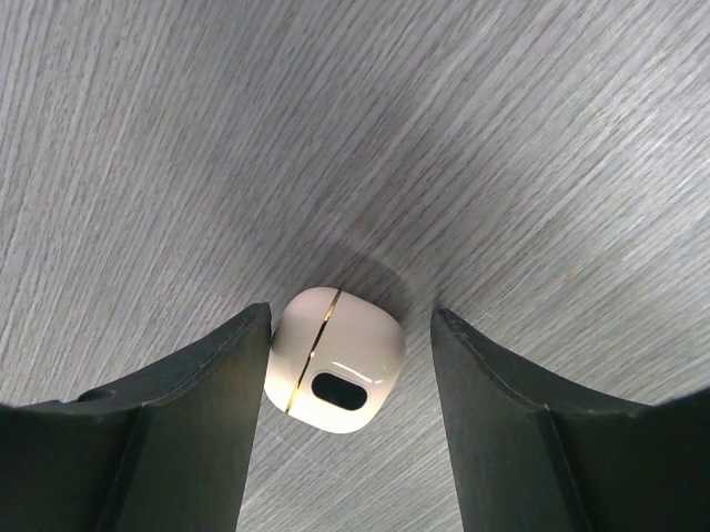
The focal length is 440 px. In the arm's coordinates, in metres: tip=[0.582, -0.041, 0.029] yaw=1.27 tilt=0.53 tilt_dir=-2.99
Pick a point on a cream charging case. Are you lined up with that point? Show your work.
Cream charging case: pixel (336, 357)
Spot straight below the gripper: (348, 317)
Error right in the picture ≈ 0.001 m
Error up in the picture ≈ -0.006 m
Picture right, in the arm's axes = (cos(yaw), sin(yaw)) = (cos(1.27), sin(1.27)) = (0.296, 0.955)
Picture up, in the arm's axes = (-sin(yaw), cos(yaw)) = (-0.955, 0.296)
Move = error right × picture right + error up × picture up = 0.001 × (0.296, 0.955) + (-0.006) × (-0.955, 0.296) = (0.006, -0.001) m
Goal = tip + move = (0.582, -0.041) + (0.006, -0.001) = (0.588, -0.042) m
Length of the move = √(0.006² + (-0.001)²) = 0.006 m
Lined up (within 0.02 m)? 0.006 < 0.02, so yes
